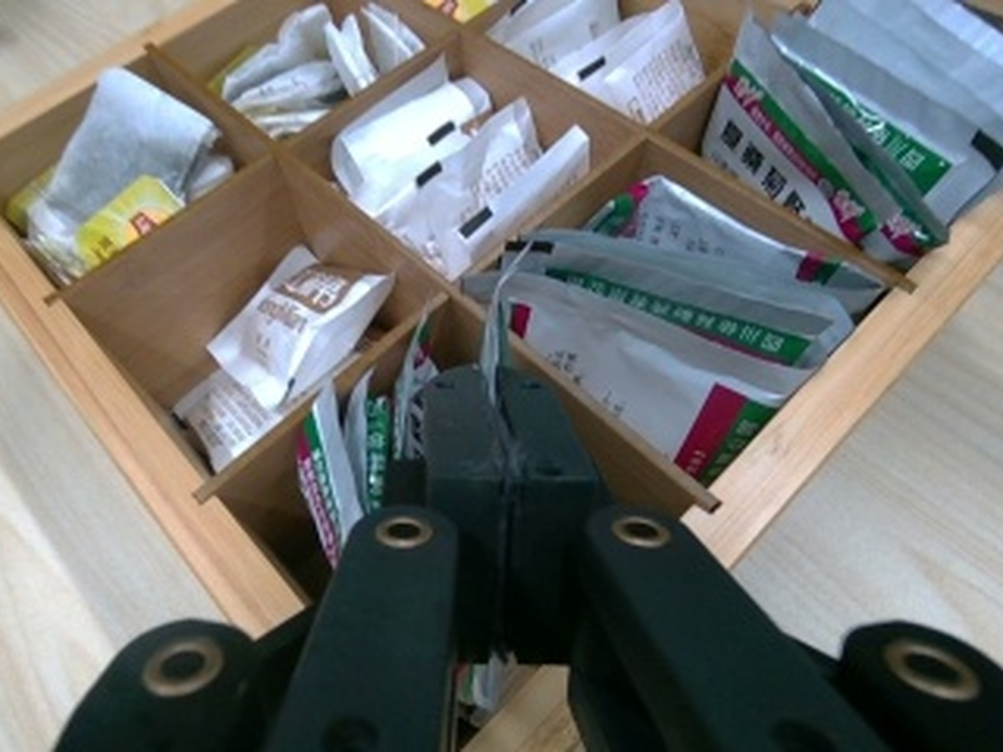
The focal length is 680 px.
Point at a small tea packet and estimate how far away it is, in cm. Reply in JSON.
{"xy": [293, 336], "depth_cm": 17.6}
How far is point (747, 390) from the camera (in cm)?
14.2
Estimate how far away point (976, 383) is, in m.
0.212
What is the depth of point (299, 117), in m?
0.222
